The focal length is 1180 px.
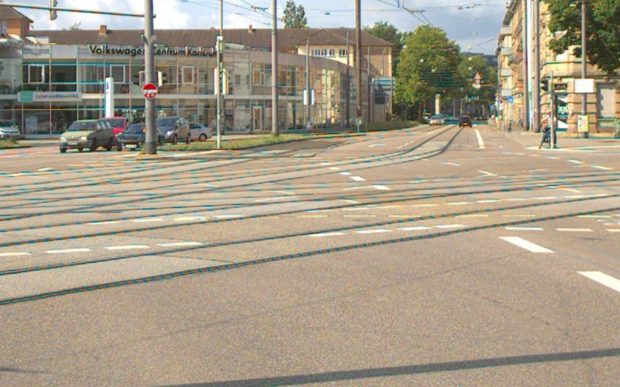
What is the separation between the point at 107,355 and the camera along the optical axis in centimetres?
776

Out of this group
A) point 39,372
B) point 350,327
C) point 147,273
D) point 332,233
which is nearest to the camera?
point 39,372

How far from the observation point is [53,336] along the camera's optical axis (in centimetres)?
846

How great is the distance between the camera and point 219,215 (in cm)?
1888

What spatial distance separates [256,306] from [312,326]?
1.10 metres

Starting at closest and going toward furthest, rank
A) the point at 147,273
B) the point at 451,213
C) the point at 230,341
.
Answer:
the point at 230,341
the point at 147,273
the point at 451,213

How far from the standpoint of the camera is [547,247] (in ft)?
47.3

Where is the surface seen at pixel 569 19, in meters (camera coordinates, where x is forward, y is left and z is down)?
(76.33, -16.67, -10.72)

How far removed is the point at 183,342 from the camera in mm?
8388

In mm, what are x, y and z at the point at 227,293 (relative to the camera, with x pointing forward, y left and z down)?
(10608, 743, 854)

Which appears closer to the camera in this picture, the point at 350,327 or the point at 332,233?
the point at 350,327

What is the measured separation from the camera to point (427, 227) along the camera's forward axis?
16.6 metres

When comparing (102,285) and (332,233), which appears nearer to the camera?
(102,285)

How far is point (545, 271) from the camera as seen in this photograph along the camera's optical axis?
41.0 feet

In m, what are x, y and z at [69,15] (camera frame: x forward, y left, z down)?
(47.73, 9.82, -6.92)

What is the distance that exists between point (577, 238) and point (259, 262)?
488cm

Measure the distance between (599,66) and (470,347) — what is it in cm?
7153

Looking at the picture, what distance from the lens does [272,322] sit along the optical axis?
30.4ft

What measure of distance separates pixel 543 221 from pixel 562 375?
10253 millimetres

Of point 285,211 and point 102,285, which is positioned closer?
point 102,285

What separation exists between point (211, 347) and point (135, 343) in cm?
53

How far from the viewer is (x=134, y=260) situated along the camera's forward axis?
12912 mm

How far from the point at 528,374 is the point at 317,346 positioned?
1.52m
